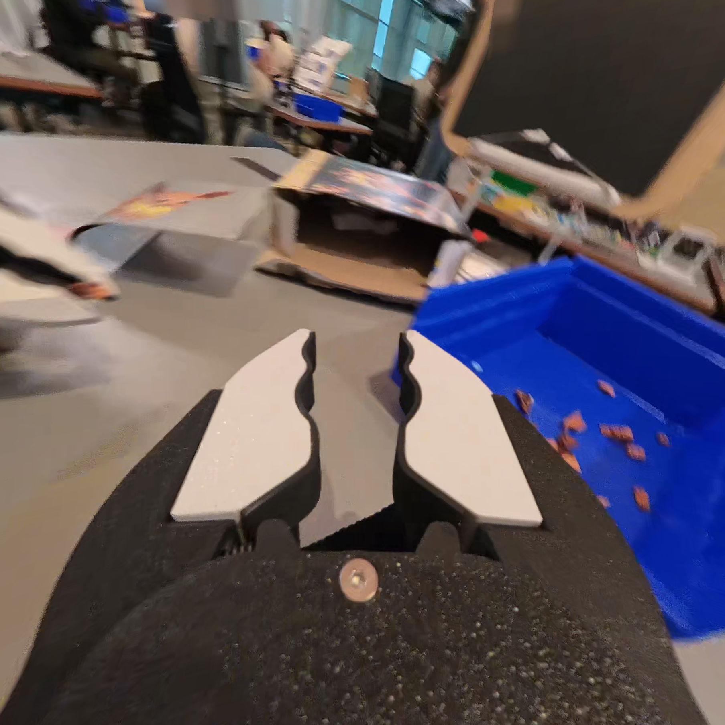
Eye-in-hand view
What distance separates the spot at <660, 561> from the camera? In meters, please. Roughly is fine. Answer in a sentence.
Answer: Seen from the camera, the spot at <660, 561> lies at a depth of 0.20 meters.
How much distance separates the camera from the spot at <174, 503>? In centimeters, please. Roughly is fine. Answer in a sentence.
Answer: The range from the camera to the spot at <174, 503> is 6 centimeters.
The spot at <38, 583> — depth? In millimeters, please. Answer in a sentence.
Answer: The depth of the spot at <38, 583> is 145 millimeters.
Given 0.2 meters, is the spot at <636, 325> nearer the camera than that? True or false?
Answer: False.
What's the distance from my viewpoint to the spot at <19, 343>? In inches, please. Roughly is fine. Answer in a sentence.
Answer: The estimated depth of the spot at <19, 343> from the camera is 7 inches.
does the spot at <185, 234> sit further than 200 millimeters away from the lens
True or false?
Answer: True.
